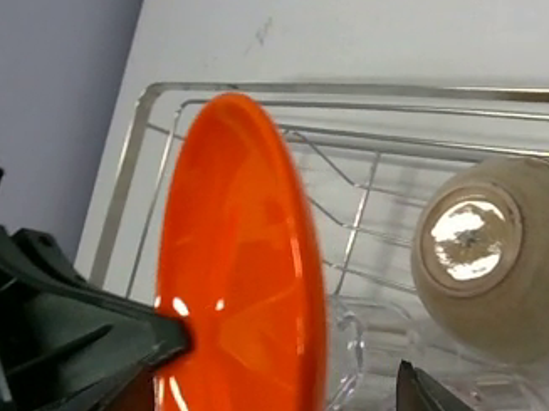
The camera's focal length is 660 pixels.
[request] Pick right or left: where is the beige bowl at (514, 237) relative to the orange plate at (239, 257) in the photo?
1) right
2) left
[reply] 1)
[request] Would the gripper fingertips overshoot the beige bowl at (514, 237) given a forward move of 200 millimetres?
1) Yes
2) No
[reply] 1)
